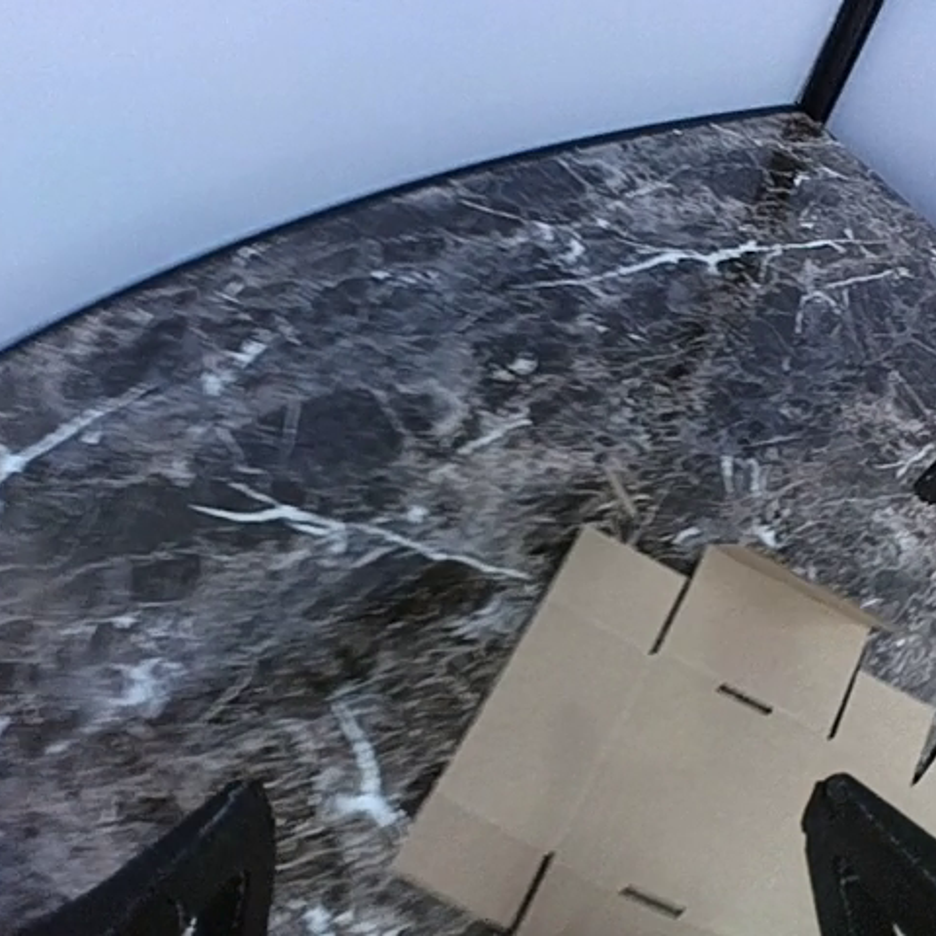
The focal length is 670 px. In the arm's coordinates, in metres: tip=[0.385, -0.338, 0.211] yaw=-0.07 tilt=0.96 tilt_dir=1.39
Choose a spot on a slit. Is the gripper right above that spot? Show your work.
Slit: pixel (628, 892)
Where the gripper would land: (477, 827)
Offset right in the image ≈ 0.065 m
Offset up in the image ≈ -0.032 m
Image right, in the arm's axes = (cos(yaw), sin(yaw)) = (cos(-0.07), sin(-0.07)) = (0.998, -0.070)
Image up, in the arm's axes = (-sin(yaw), cos(yaw)) = (0.070, 0.998)
Move = offset right * image right + offset up * image up = 0.065 * (0.998, -0.070) + (-0.032) * (0.070, 0.998) = (0.063, -0.036) m
New position = tip + move = (0.385, -0.338) + (0.063, -0.036) = (0.448, -0.374) m
Length of the move = sqrt(0.063^2 + (-0.036)^2) = 0.073 m
Lined up (within 0.02 m)? 0.073 >= 0.02, so no
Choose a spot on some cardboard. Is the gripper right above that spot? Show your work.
Cardboard: pixel (623, 790)
Where the gripper would land: (477, 827)
Offset right in the image ≈ 0.064 m
Offset up in the image ≈ 0.016 m
Image right, in the arm's axes = (cos(yaw), sin(yaw)) = (cos(-0.07), sin(-0.07)) = (0.998, -0.070)
Image up, in the arm's axes = (-sin(yaw), cos(yaw)) = (0.070, 0.998)
Move = offset right * image right + offset up * image up = 0.064 * (0.998, -0.070) + 0.016 * (0.070, 0.998) = (0.065, 0.011) m
New position = tip + move = (0.385, -0.338) + (0.065, 0.011) = (0.450, -0.327) m
Length of the move = sqrt(0.065^2 + 0.011^2) = 0.066 m
Lined up (within 0.02 m)? 0.066 >= 0.02, so no
